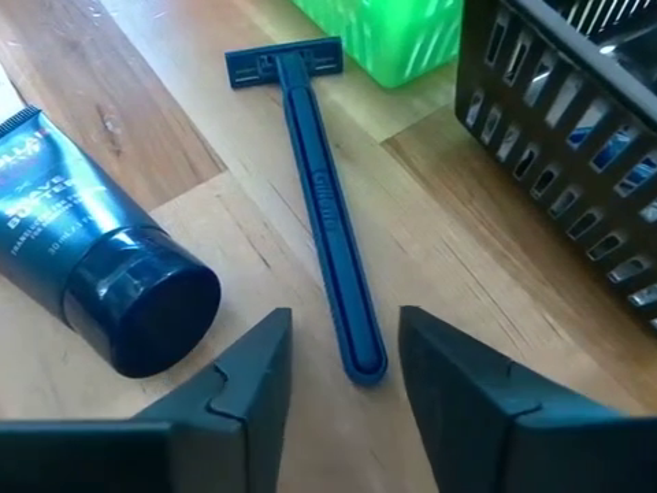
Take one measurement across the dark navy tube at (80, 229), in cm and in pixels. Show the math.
Physical size ≈ 3.2 cm
Endpoints: (28, 293), (116, 185)
Apparent size = √((116 − 28)² + (293 − 185)²) = 139 px
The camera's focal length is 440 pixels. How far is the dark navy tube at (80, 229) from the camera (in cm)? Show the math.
Distance = focal length × physical size / apparent size = 440 × 3.2 / 139 = 10.1 cm
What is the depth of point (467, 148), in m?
0.137
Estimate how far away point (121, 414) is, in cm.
10.2
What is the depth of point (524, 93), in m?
0.103
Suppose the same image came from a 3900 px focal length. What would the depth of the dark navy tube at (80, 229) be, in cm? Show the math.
Distance = focal length × physical size / apparent size = 3900 × 3.2 / 139 = 89.8 cm
